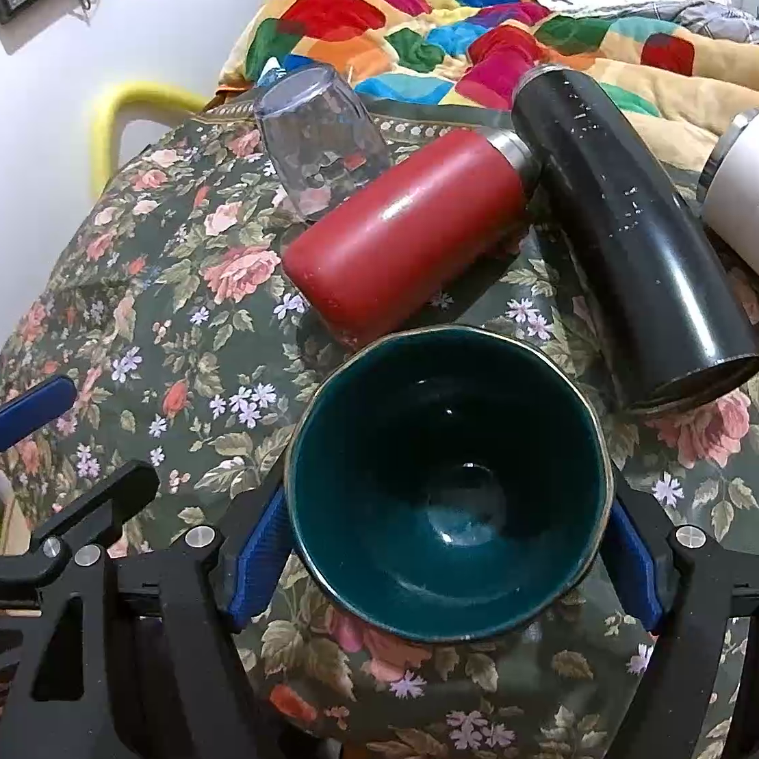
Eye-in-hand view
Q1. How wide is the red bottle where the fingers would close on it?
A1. 5.5 cm.

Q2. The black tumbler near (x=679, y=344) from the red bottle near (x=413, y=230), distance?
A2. 10.8 cm.

